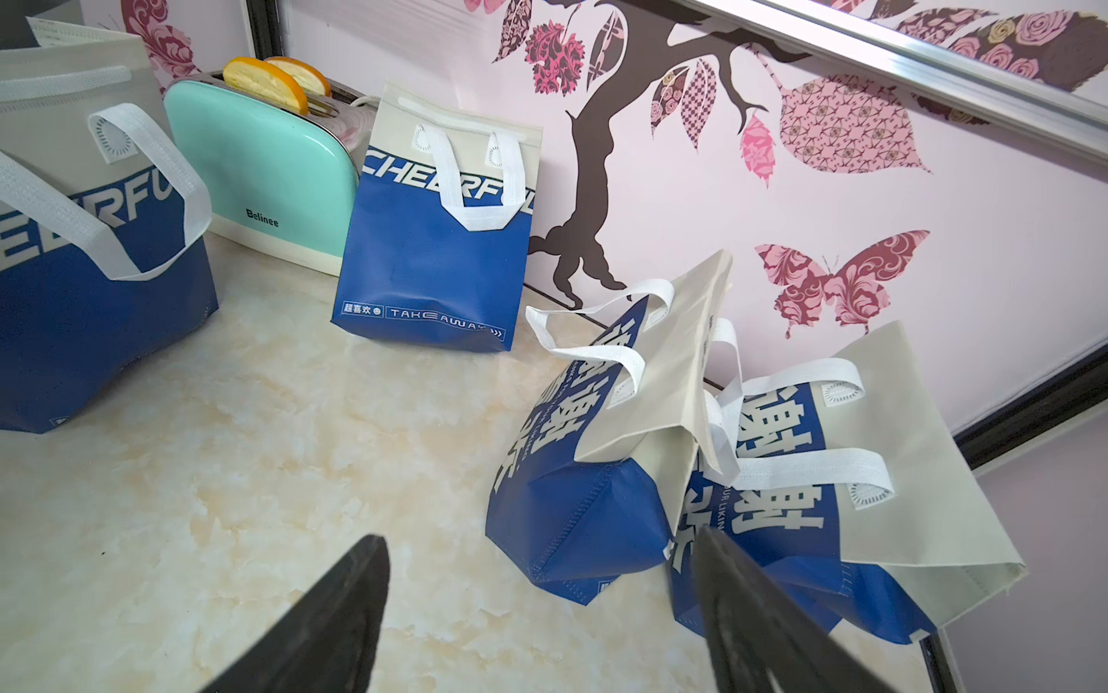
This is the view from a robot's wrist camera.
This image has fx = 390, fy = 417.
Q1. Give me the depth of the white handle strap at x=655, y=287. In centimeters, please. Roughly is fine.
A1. 32cm

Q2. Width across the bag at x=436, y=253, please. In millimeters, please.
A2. 191mm

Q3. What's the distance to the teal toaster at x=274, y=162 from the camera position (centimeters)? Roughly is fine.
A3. 47cm

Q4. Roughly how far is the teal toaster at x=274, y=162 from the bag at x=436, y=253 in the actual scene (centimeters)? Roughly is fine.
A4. 24cm

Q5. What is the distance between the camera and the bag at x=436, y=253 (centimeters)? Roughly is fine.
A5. 43cm

